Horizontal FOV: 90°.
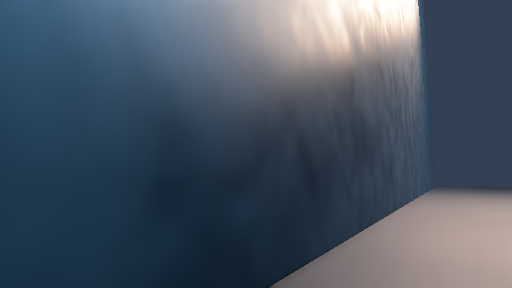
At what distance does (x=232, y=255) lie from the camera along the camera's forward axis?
115 millimetres

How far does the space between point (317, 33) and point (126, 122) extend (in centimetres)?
17.9

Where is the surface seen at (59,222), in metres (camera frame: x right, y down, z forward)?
(-0.050, 0.020, 0.065)

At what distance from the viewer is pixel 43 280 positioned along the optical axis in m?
0.062

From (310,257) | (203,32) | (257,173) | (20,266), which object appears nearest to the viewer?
(20,266)

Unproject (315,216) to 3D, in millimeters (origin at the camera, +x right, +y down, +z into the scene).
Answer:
(43, 53, 186)

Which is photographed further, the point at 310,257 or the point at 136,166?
the point at 310,257

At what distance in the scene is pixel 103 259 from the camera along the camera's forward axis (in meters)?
0.073

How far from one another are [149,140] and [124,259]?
3.7 centimetres

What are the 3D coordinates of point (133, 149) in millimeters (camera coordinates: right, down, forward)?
(-39, 2, 82)

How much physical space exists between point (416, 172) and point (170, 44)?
834 millimetres

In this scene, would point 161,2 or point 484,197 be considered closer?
point 161,2

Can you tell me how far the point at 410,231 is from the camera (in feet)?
0.931

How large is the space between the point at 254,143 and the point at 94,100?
2.98 inches

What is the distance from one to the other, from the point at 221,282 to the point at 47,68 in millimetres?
97

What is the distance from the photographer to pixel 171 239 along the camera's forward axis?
91 mm

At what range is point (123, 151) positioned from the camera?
7.9 centimetres

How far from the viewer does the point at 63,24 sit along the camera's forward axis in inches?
2.69

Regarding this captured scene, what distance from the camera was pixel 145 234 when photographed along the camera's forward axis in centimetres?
8.3

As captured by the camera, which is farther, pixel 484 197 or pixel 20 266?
pixel 484 197

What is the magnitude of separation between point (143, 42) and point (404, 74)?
28.53 inches

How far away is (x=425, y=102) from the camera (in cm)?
127.8

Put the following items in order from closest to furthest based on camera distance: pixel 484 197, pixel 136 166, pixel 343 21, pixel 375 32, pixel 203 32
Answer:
pixel 136 166 < pixel 203 32 < pixel 343 21 < pixel 375 32 < pixel 484 197
